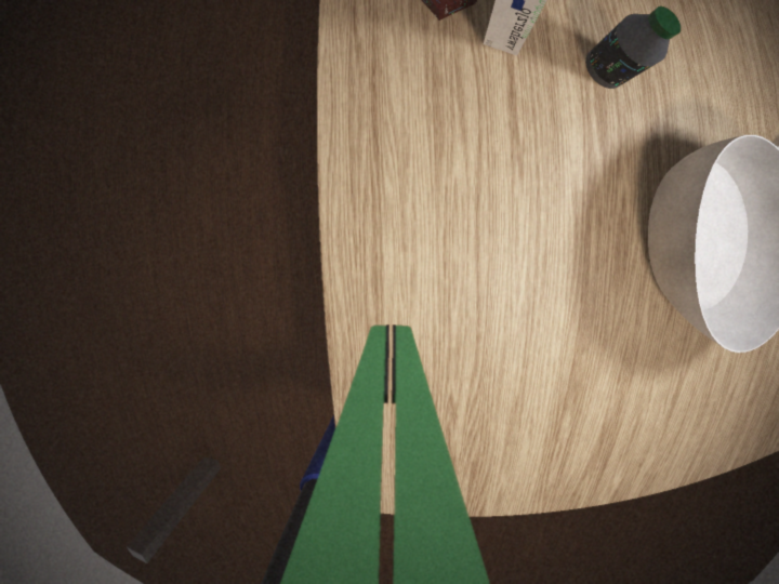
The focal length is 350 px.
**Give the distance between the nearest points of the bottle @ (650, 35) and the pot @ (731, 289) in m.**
0.11

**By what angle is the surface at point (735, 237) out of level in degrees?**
0

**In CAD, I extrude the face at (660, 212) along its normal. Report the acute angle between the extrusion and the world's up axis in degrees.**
78

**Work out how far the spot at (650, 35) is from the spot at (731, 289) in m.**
0.38

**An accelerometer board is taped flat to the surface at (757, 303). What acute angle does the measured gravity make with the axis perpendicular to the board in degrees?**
82

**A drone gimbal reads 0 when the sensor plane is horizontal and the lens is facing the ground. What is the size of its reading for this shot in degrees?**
16

